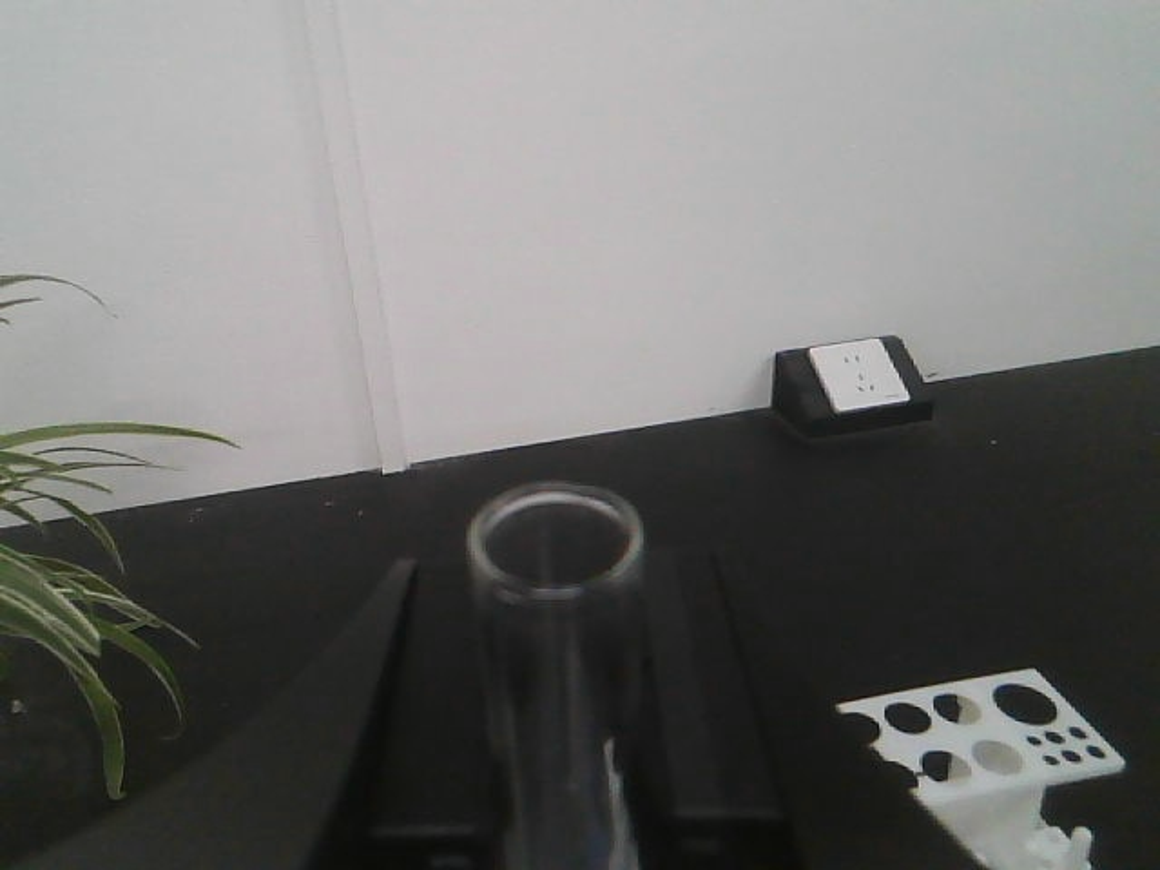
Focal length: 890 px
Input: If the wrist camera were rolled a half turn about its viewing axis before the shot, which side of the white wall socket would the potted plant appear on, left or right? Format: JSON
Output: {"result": "right"}
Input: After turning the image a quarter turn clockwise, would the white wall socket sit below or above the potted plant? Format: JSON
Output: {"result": "below"}
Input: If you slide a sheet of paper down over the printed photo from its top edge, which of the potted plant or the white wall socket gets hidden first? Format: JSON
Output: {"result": "the white wall socket"}
